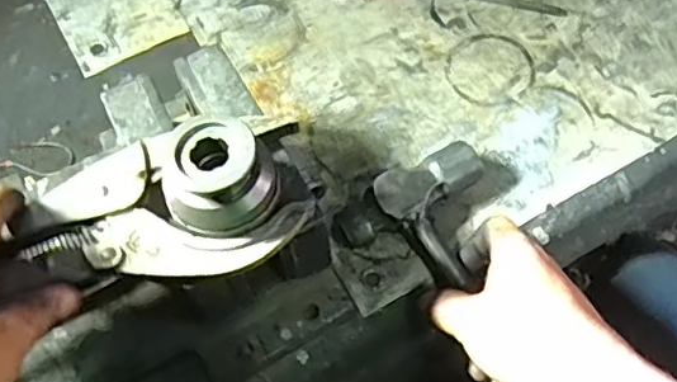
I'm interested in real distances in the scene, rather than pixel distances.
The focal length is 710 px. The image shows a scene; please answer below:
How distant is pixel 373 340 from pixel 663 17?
35.7 centimetres

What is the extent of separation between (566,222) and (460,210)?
2.99 inches

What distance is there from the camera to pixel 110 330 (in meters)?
0.426

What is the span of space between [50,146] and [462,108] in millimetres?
308

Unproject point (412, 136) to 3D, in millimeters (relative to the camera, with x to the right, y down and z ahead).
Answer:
(55, -41, 526)

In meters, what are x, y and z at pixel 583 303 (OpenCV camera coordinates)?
(0.140, 0.064, 0.407)

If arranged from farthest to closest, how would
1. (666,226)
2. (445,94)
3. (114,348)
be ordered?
(666,226) > (445,94) > (114,348)

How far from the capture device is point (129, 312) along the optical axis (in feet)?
1.405

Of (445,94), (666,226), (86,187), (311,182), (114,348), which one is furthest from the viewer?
(666,226)

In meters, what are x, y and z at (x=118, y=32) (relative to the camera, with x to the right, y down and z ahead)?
(-0.178, -0.128, 0.572)

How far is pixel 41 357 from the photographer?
0.420 m

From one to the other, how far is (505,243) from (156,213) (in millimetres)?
208

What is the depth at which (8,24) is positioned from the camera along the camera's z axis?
1.898ft

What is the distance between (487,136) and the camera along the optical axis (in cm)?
52.5

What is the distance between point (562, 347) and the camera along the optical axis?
1.273ft

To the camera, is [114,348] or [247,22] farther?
[247,22]

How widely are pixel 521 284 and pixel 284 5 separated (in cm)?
31.0

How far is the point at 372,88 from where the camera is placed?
1.793ft

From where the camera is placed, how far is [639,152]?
20.30 inches

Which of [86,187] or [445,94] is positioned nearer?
[86,187]

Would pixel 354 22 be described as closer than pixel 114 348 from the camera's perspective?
No

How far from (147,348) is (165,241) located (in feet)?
0.286

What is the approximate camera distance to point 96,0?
1.924 feet
